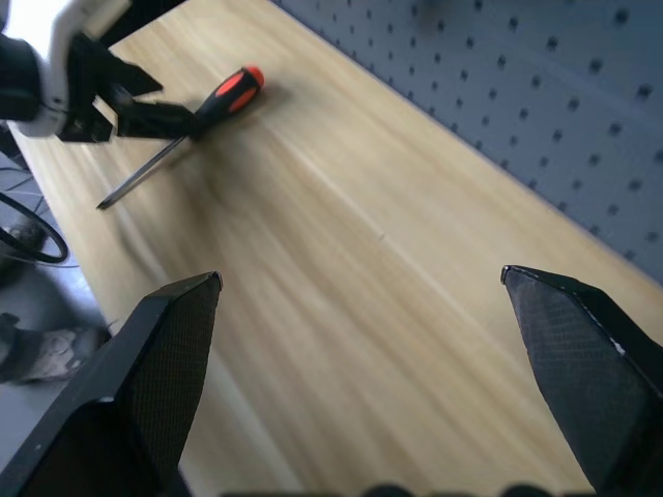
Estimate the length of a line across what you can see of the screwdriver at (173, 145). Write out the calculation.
Actual span ≈ 17.7 cm
Edges: (100, 208), (260, 72)
Apparent span = √((260 - 100)² + (208 - 72)²) = 210 px
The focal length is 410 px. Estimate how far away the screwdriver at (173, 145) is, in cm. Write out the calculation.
Distance = focal length · actual span / apparent span = 410 · 17.7 / 210 = 34.6 cm
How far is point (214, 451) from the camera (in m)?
0.24
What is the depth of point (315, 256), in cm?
28.5
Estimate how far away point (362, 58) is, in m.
0.35
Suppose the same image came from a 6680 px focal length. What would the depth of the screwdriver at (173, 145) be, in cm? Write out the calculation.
Distance = focal length · actual span / apparent span = 6680 · 17.7 / 210 = 563.0 cm
